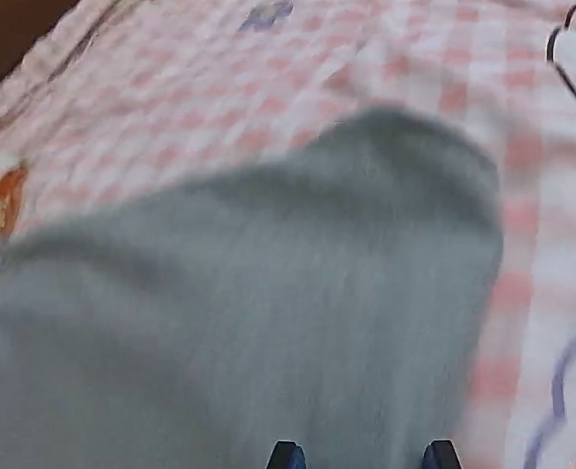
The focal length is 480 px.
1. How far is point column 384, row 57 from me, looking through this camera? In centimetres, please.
27.2 cm.
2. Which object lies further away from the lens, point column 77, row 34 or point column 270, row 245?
Point column 77, row 34.
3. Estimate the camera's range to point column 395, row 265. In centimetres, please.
15.5 cm.
